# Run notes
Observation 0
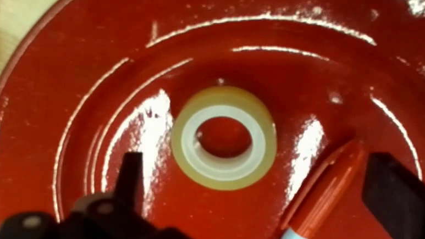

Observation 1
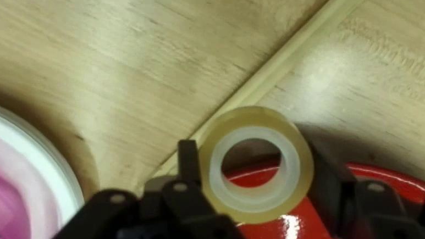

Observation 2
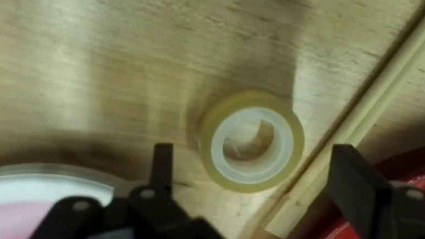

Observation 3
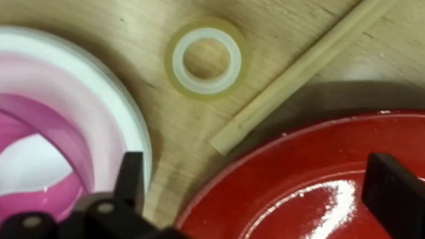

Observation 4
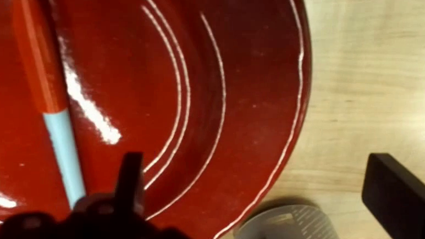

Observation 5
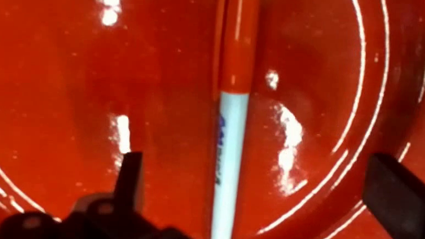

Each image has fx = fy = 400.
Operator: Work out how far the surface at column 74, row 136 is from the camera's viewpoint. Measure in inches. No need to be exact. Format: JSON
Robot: {"result_in": 6}
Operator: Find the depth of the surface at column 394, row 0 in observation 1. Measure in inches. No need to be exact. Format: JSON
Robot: {"result_in": 9}
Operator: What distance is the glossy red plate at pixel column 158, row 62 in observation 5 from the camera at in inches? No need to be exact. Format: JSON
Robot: {"result_in": 6}
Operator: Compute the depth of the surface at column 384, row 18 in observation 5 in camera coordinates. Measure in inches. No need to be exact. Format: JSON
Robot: {"result_in": 6}
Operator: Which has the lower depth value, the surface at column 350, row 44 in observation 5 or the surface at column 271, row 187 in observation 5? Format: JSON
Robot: {"result": "surface at column 350, row 44 in observation 5"}
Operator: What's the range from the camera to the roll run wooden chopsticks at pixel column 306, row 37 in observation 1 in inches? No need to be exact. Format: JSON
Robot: {"result_in": 9}
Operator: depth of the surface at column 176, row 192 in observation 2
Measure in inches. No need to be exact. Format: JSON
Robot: {"result_in": 8}
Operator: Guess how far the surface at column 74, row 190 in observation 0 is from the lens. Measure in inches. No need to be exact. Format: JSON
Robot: {"result_in": 8}
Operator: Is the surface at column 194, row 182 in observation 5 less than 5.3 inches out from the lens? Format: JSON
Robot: {"result": false}
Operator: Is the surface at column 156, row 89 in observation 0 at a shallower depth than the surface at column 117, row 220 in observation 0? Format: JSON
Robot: {"result": false}
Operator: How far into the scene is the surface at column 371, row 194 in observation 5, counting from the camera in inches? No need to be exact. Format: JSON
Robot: {"result_in": 6}
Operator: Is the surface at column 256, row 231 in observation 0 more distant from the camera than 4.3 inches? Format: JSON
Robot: {"result": true}
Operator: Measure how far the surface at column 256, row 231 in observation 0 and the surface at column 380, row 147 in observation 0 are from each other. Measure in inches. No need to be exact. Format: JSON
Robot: {"result_in": 3}
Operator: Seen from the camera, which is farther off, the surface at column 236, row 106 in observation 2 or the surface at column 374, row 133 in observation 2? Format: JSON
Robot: {"result": "surface at column 374, row 133 in observation 2"}
